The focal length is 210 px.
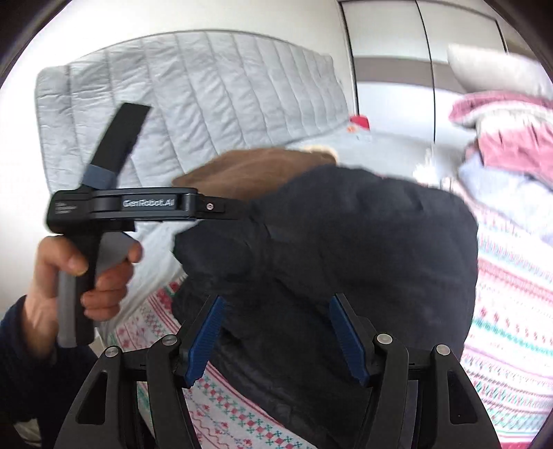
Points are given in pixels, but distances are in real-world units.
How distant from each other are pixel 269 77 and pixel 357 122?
127.9 centimetres

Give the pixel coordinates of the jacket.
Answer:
[346,249]

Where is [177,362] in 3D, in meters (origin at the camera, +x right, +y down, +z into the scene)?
(-0.037, 0.045, 0.061)

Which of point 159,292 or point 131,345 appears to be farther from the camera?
point 159,292

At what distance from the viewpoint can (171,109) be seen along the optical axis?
21.38 inches

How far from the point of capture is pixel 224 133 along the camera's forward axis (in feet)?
2.34

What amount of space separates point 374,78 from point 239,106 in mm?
1908

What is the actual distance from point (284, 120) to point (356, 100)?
1.60 meters

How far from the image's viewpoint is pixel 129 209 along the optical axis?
0.10 metres

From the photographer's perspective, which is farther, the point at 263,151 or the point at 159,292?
the point at 263,151

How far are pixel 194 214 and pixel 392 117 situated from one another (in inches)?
96.46

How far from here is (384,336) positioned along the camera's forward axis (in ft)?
0.23

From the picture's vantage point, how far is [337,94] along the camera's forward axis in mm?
1325

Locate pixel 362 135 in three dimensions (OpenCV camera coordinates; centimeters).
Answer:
(54.7, -66.8, 117.6)

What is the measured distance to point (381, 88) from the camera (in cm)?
164.4

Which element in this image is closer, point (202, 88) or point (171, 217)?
point (171, 217)

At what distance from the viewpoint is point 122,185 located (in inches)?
19.02

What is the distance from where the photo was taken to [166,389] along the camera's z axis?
0.04 m
